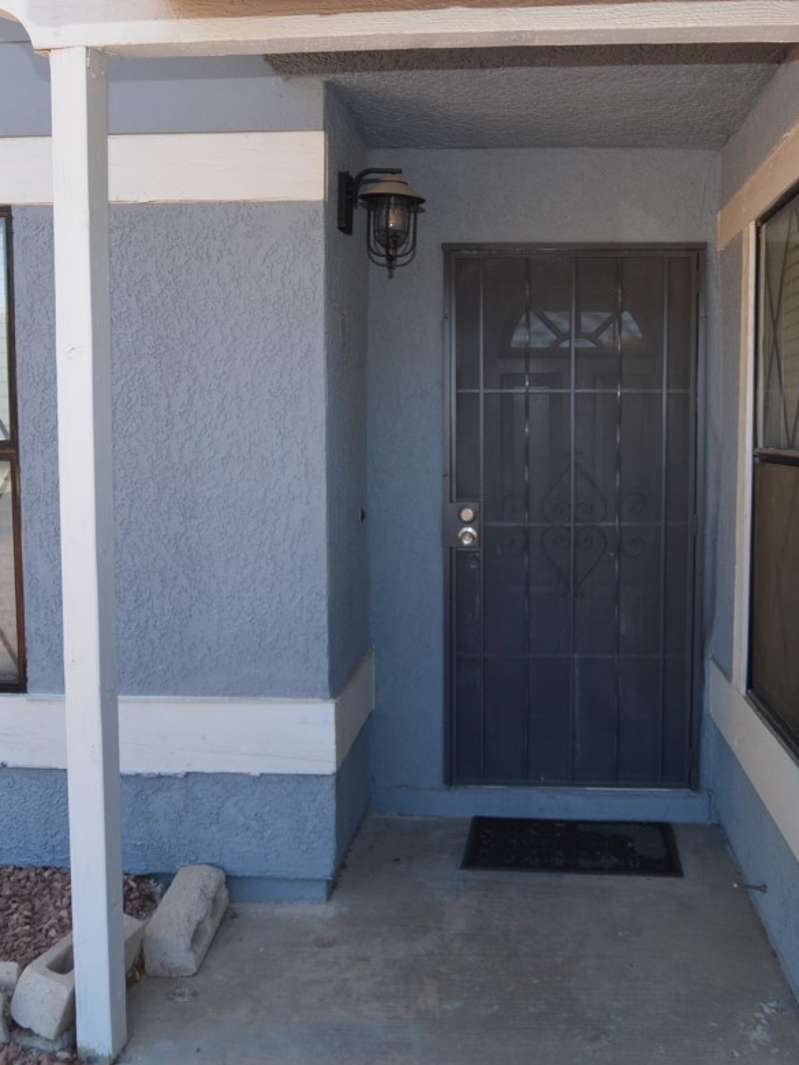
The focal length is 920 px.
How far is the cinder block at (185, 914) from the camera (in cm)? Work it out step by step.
Edge pixels: (211, 865), (158, 977)
Physical span ≈ 37.0 cm
Span in pixels = √((211 − 158)² + (977 − 865)²) = 124 px
Distance from the camera = focal length × physical span ÷ span in pixels = 920 × 37.0 ÷ 124 = 274.5 cm
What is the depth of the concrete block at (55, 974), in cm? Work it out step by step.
Edge pixels: (18, 1026), (133, 916)
Physical span ≈ 43.3 cm
Span in pixels = √((133 − 18)² + (1026 − 916)²) = 159 px
Distance from the camera = focal length × physical span ÷ span in pixels = 920 × 43.3 ÷ 159 = 250.5 cm
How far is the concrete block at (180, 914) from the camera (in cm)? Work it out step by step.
Edge pixels: (211, 865), (158, 977)
Physical span ≈ 37.1 cm
Span in pixels = √((211 − 158)² + (977 − 865)²) = 124 px
Distance from the camera = focal length × physical span ÷ span in pixels = 920 × 37.1 ÷ 124 = 275.3 cm
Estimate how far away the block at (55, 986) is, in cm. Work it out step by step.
Edge pixels: (18, 1026), (133, 916)
Physical span ≈ 43.1 cm
Span in pixels = √((133 − 18)² + (1026 − 916)²) = 159 px
Distance from the camera = focal length × physical span ÷ span in pixels = 920 × 43.1 ÷ 159 = 249.4 cm
